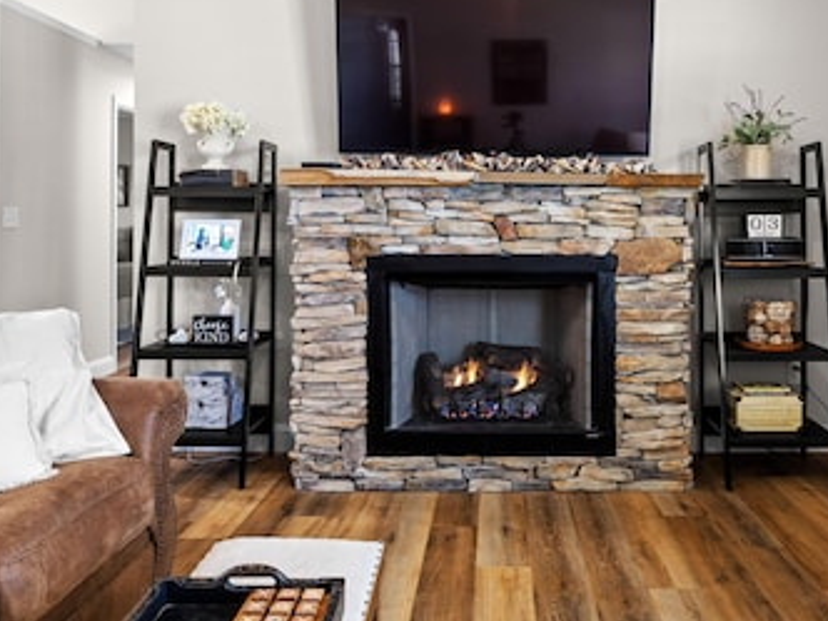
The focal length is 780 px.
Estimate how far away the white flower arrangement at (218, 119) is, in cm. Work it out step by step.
Edge pixels: (179, 118), (247, 120)
Physical span ≈ 30.7 cm
Apparent span = √((247 - 179)² + (120 - 118)²) = 68 px
Distance from the camera = focal length · physical span / apparent span = 780 · 30.7 / 68 = 352.1 cm
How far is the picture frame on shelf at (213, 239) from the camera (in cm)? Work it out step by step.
Edge pixels: (177, 239), (241, 240)
Physical span ≈ 29.9 cm
Apparent span = √((241 - 177)² + (240 - 239)²) = 64 px
Distance from the camera = focal length · physical span / apparent span = 780 · 29.9 / 64 = 364.4 cm
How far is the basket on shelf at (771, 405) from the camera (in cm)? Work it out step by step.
Edge pixels: (729, 408), (804, 408)
Physical span ≈ 32.6 cm
Apparent span = 804 - 729 = 75 px
Distance from the camera = focal length · physical span / apparent span = 780 · 32.6 / 75 = 339.0 cm
